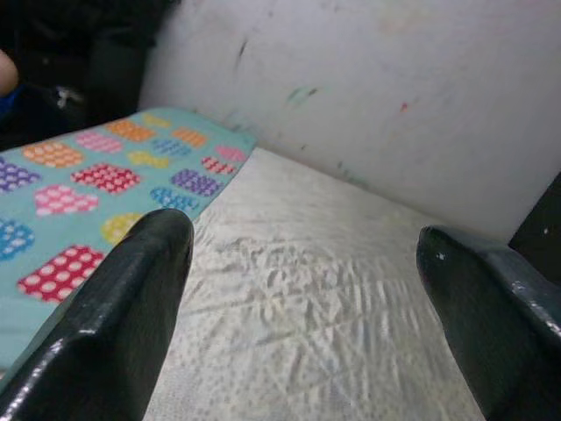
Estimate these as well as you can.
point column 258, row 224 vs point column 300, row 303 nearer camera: Point column 300, row 303
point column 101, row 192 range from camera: 82.5 centimeters
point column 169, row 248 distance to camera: 8.1 centimeters
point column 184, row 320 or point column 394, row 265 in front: Point column 184, row 320
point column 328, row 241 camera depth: 101.1 centimeters
